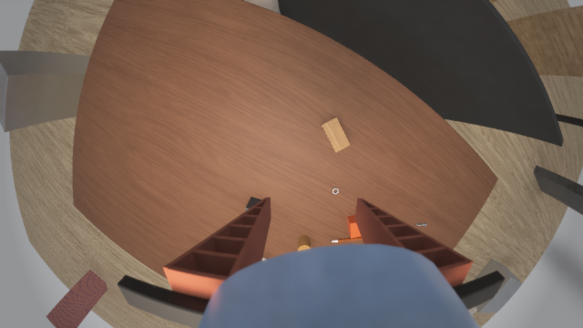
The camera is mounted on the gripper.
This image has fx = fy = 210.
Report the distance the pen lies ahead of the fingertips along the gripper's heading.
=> 11.8 inches
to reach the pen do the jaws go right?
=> yep
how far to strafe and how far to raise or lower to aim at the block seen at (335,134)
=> 2.3 inches to the right and 0.6 inches up
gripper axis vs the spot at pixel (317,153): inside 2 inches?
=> yep
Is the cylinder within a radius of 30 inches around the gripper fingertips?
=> yep
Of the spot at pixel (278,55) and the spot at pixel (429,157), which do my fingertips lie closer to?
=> the spot at pixel (278,55)
